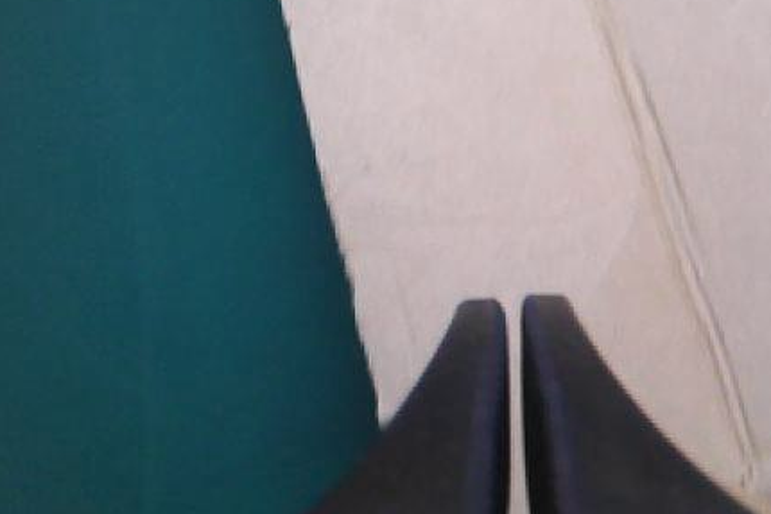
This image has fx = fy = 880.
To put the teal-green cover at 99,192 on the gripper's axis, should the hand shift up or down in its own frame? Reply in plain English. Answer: For pointing at the teal-green cover at 99,192, the required vertical shift in gripper coordinates is down.
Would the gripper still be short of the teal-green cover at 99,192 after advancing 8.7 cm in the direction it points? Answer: yes
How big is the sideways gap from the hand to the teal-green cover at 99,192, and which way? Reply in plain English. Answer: For the teal-green cover at 99,192: 14.4 cm to the left.
